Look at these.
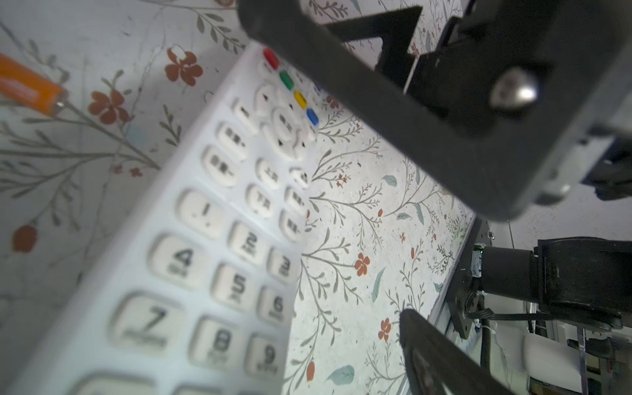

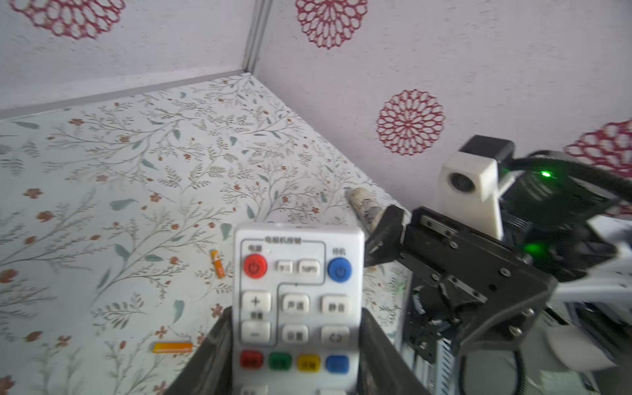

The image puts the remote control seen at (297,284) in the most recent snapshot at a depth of 8.0 centimeters.
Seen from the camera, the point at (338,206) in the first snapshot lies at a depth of 16.5 centimeters.
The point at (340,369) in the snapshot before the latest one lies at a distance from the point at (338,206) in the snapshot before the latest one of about 10.7 centimeters.
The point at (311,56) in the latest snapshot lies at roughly 66.7 centimeters from the camera.
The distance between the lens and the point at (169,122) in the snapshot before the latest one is 9.9 centimeters.
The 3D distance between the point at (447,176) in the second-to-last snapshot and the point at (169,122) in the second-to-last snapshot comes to 10.7 centimeters.
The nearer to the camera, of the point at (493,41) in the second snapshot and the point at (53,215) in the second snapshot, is the point at (53,215) in the second snapshot.
